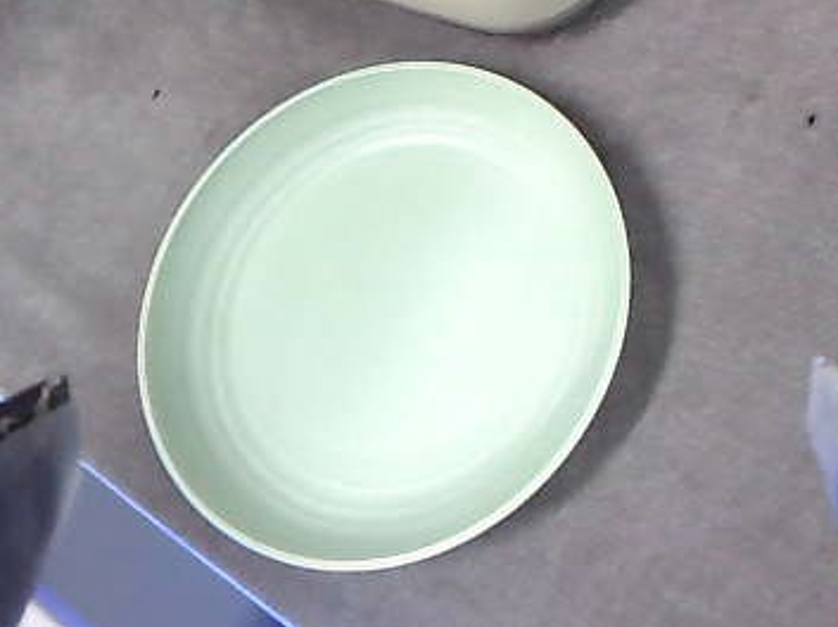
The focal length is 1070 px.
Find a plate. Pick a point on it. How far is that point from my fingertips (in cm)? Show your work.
Where the fingertips would meet: at (454, 407), depth ≈ 13.4 cm
Plate: at (392, 281), depth ≈ 42.5 cm
Ahead = object depth − fingertip depth = 42.5 − 13.4 = 29.1 cm
Right of the fingertips ≈ -2.5 cm
Down from the fingertips ≈ 0.6 cm
Distance = √(ahead² + right² + down²) = √(29.1² + (-2.5)² + 0.6²) = 29.2 cm
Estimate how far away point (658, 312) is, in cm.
38.3
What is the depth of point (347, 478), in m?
0.40
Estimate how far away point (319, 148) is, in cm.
45.4
